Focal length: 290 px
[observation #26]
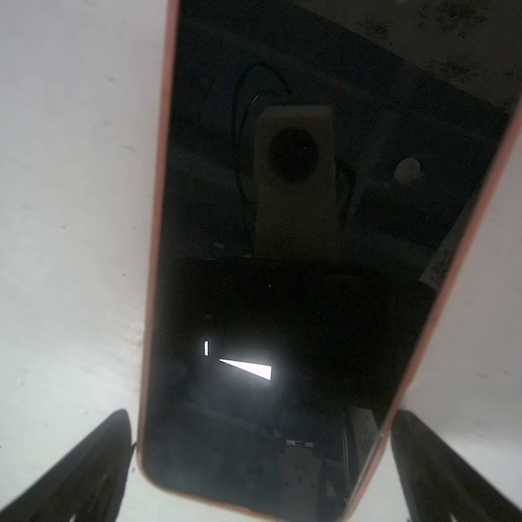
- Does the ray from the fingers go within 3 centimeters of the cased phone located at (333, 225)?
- Nope.
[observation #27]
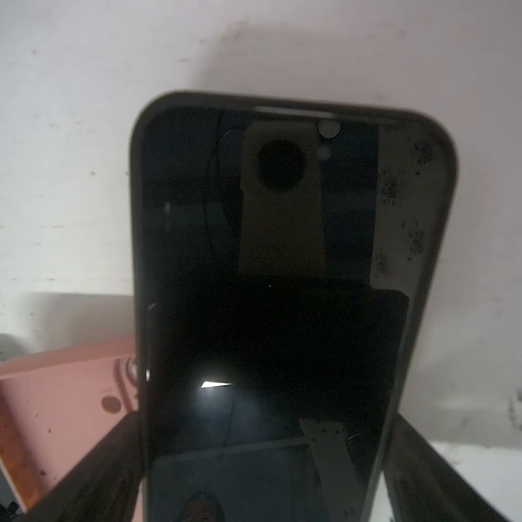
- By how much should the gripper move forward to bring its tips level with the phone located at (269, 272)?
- About 0.6 centimeters.
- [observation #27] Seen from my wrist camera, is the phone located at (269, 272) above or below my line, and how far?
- Up 5.0 centimeters.
